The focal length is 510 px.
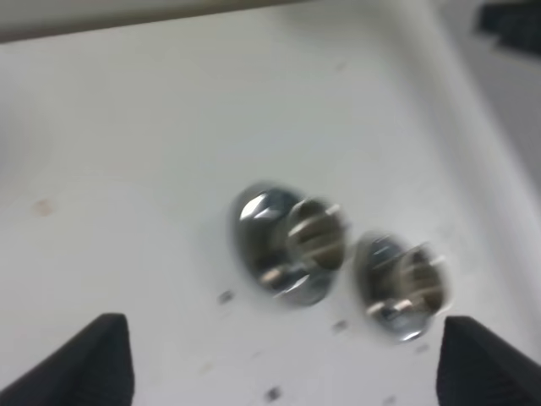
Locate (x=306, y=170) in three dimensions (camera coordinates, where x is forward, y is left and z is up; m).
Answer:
(0.485, -0.034, 0.030)

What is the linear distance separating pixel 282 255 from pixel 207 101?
0.482 ft

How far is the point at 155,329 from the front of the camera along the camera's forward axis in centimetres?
33.7

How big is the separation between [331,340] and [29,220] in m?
0.25

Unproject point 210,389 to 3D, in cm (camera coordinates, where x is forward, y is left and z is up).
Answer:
(34.5, 4.0, -12.5)

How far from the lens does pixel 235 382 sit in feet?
1.18

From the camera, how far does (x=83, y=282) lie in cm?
31.9

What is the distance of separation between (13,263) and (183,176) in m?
0.14

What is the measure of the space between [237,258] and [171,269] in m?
0.06

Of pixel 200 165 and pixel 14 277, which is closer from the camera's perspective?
pixel 14 277

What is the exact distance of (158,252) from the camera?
358 mm

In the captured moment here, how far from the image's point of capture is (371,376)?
441 millimetres

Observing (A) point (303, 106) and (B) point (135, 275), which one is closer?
(B) point (135, 275)

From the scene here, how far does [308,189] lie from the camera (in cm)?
47.5

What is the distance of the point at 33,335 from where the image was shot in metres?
0.29

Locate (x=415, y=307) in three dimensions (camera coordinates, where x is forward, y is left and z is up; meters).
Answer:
(0.456, -0.129, -0.093)

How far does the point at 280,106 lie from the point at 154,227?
0.631ft

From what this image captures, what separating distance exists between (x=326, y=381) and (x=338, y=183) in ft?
0.62

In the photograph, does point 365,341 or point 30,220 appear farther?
point 365,341

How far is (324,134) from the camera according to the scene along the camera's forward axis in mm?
519

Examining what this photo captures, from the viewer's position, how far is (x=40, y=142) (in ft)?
1.10
